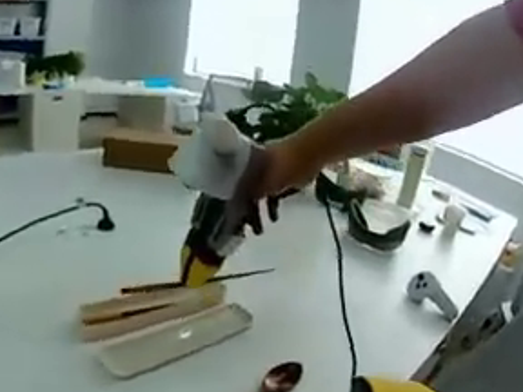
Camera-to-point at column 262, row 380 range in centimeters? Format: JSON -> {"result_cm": 45.4}
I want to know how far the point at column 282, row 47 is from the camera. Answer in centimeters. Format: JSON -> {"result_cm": 373.2}
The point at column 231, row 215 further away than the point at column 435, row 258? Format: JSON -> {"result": false}
